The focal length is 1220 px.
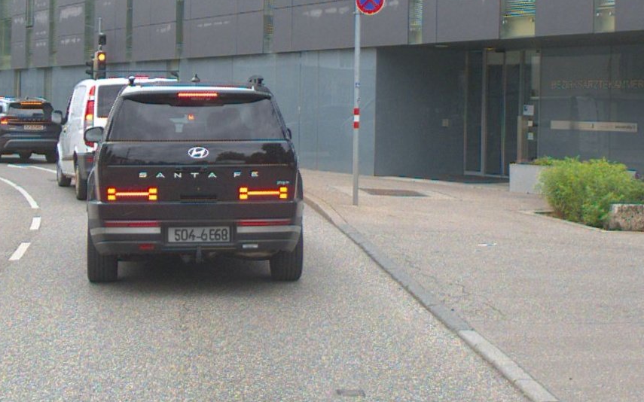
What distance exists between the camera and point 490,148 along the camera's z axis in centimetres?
2866

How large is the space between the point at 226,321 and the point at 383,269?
3.05 meters

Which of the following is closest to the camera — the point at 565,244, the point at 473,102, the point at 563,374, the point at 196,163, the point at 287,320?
the point at 563,374

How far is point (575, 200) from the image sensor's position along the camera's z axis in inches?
681

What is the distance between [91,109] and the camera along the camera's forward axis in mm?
18408

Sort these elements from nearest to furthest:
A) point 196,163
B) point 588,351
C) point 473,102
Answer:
1. point 588,351
2. point 196,163
3. point 473,102

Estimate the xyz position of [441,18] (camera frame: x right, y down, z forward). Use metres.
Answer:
(2.44, -3.54, 24.80)

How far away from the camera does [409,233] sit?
14.4 meters

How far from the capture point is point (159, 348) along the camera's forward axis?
25.2ft

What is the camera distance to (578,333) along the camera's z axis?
834cm

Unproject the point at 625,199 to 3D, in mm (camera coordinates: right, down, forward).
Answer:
(4129, -23, 16913)

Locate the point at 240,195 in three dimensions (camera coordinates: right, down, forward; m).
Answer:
(-0.66, -0.04, 9.82)

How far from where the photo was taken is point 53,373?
714 centimetres

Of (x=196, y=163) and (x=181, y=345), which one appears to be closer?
(x=181, y=345)

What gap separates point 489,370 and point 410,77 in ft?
67.7

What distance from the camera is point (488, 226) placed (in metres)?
15.5

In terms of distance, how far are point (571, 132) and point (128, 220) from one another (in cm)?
1766

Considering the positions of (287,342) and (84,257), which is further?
(84,257)

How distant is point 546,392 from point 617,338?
1.64m

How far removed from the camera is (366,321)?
8.90 metres

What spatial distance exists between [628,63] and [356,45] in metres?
6.10

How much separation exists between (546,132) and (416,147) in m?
2.99

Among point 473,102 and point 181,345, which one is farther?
point 473,102
